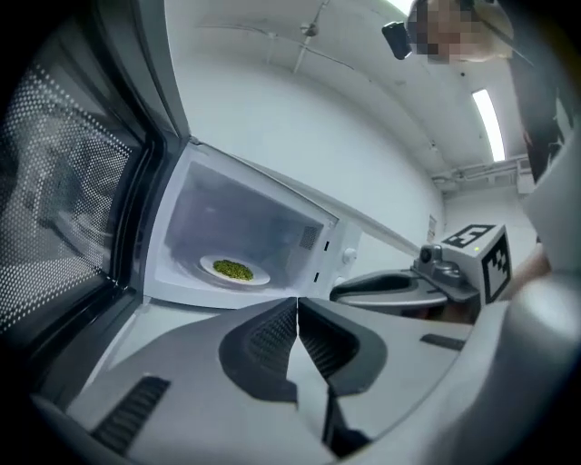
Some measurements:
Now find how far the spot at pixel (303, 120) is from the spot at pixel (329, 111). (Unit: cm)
Roughly 43.5 cm.

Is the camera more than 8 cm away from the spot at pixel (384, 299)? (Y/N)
Y.

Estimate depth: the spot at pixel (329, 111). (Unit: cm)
Roughly 130.5 cm.

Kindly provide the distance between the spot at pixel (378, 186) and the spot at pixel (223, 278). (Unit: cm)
Roughly 185.1 cm.

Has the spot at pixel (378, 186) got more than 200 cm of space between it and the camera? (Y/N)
N.

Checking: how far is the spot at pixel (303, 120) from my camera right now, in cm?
Roughly 122.1 cm.

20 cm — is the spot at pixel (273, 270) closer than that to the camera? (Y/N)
N.

